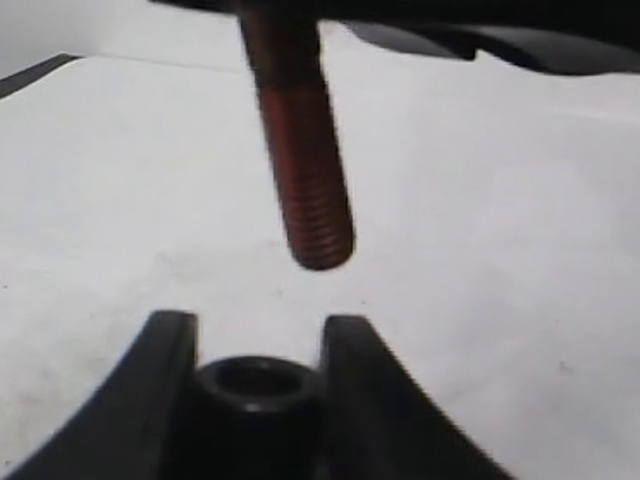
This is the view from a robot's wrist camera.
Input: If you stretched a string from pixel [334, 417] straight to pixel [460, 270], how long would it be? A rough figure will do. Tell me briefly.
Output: Somewhere around 403 mm.
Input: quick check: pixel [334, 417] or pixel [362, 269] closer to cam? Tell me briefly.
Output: The closer one is pixel [334, 417].
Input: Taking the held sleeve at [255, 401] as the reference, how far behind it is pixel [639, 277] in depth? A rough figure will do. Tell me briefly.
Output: I'd say 393 mm.
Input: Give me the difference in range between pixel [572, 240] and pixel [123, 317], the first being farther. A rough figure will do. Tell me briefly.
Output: Around 83 mm deeper.
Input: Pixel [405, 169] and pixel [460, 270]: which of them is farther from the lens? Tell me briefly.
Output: Pixel [405, 169] is the more distant one.
